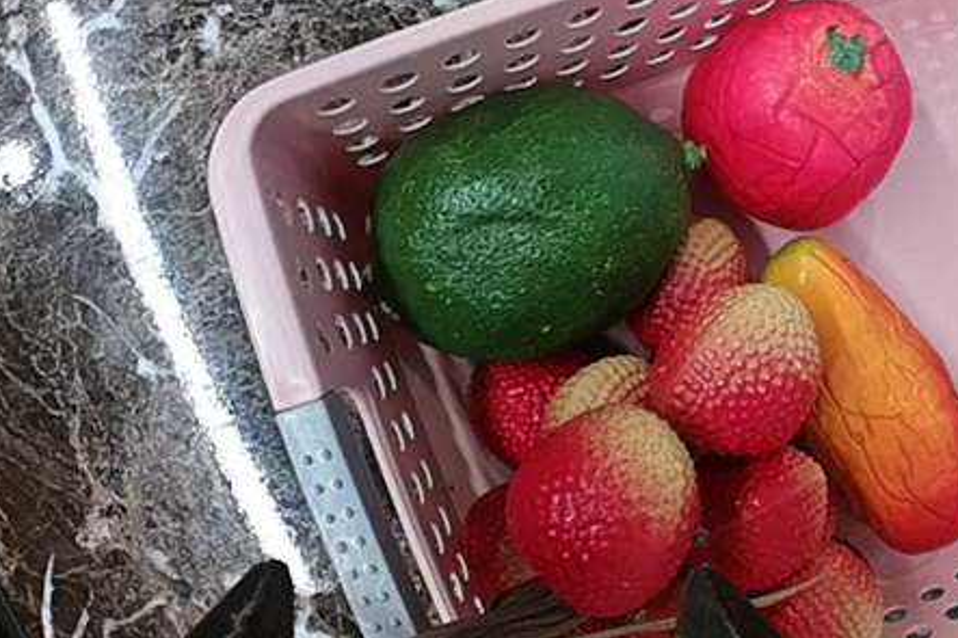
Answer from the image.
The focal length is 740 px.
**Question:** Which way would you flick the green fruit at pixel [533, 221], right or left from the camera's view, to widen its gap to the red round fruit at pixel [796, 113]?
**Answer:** Left

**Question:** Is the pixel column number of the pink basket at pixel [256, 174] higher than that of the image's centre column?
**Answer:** No

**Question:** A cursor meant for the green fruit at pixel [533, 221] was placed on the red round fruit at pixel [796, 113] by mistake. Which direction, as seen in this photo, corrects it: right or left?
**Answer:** Left

